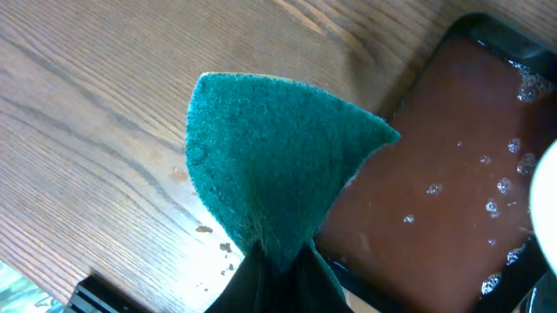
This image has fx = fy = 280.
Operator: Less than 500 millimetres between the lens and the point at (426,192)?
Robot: Yes.
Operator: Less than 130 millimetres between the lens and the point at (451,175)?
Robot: No.
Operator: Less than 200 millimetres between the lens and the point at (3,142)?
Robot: No.
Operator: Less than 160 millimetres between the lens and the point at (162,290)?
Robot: No.
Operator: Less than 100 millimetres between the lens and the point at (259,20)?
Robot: No.
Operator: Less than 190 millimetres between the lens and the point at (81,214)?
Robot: No.
